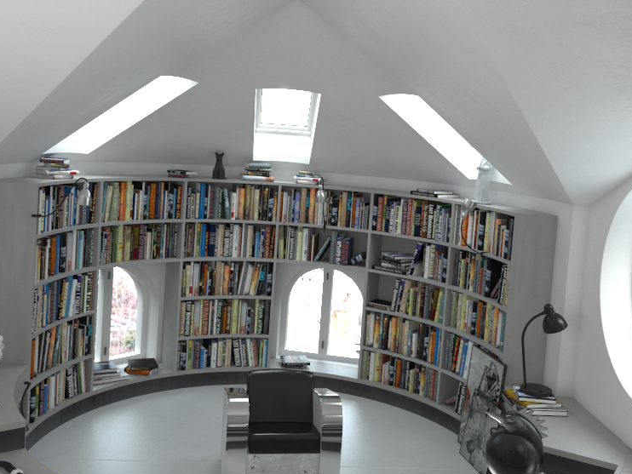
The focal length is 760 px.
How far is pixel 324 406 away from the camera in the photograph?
551cm

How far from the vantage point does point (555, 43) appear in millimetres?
3399

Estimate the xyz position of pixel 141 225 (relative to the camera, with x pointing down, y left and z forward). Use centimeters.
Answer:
(-11, 161, 706)

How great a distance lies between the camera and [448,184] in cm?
723

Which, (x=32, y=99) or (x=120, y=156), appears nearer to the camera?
(x=32, y=99)

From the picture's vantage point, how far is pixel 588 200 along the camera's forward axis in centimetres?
551

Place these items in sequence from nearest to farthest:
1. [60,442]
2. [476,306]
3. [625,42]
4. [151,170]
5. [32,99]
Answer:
[625,42]
[32,99]
[60,442]
[476,306]
[151,170]

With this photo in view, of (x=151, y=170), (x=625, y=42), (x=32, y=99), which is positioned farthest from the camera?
(x=151, y=170)

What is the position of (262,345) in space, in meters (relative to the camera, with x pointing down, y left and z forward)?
(1.10, 0.54, 7.77)

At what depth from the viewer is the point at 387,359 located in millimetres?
7598

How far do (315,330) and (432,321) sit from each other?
2521cm

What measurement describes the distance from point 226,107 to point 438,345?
2.92 m

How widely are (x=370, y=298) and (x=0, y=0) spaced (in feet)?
16.5

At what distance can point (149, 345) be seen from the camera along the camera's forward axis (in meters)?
7.76

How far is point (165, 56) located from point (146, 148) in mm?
2185

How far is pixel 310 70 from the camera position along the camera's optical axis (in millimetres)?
6259

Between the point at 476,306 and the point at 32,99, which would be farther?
the point at 476,306

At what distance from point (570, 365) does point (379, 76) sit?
8.81ft

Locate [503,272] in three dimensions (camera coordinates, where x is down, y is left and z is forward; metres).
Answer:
(0.29, -1.53, 6.16)

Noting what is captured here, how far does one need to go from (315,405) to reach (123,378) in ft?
7.34

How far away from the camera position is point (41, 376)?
6.11 metres

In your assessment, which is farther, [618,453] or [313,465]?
[313,465]

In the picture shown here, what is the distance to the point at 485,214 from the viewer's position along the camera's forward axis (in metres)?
6.47
